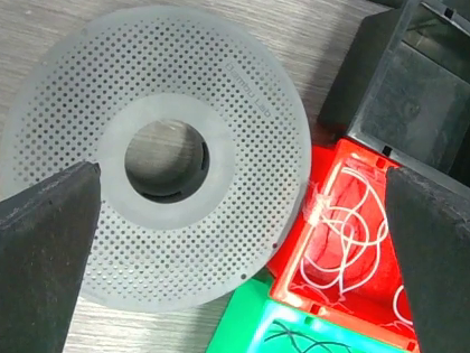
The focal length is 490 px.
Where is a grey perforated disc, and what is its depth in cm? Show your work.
Pixel: (223, 101)
Edge pixels: (71, 35), (252, 275)
Size in pixels = √((252 - 71)² + (275 - 35)²) = 301 px
Physical size ≈ 19.7 cm
Depth = focal length · physical size / size in pixels = 490 · 19.7 / 301 = 32.1 cm
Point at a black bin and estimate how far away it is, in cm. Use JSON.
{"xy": [435, 98], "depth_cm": 44.5}
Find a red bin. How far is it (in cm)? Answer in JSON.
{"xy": [290, 248], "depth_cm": 33.9}
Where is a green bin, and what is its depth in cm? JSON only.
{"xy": [251, 337], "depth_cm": 33.2}
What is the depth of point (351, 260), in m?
0.422
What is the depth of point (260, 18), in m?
0.394
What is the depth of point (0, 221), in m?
0.095
